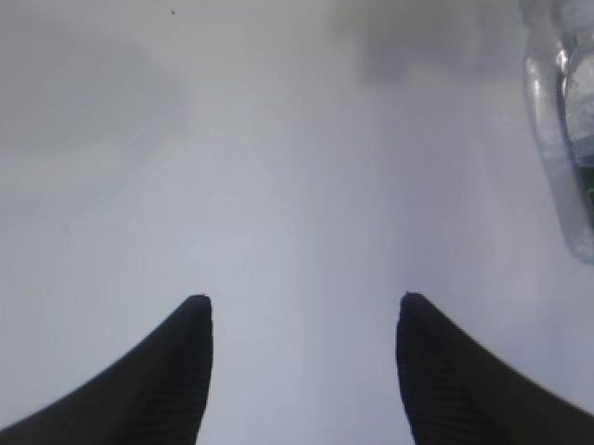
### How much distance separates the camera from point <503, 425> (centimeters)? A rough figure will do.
7

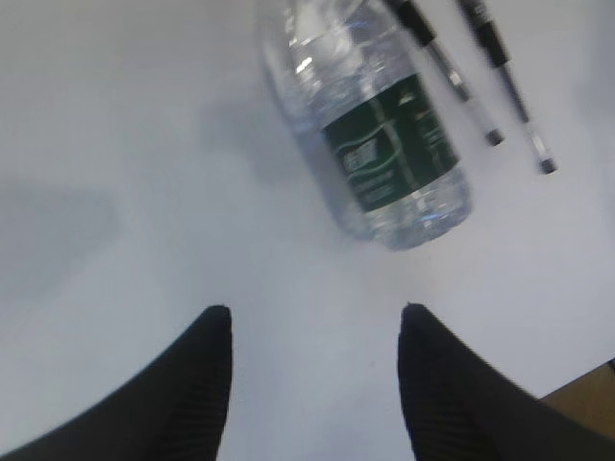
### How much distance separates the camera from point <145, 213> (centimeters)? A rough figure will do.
26

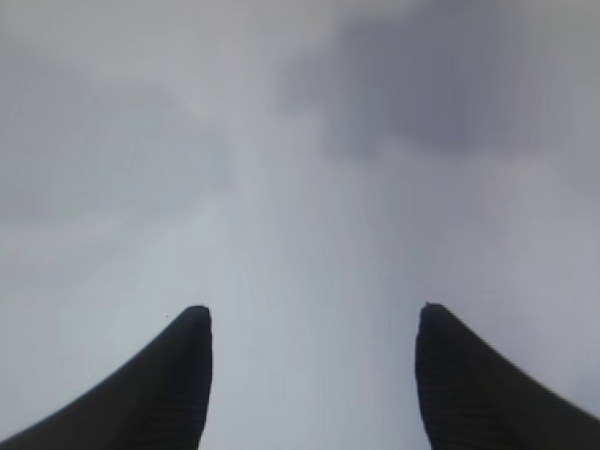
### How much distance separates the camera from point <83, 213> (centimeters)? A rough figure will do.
23

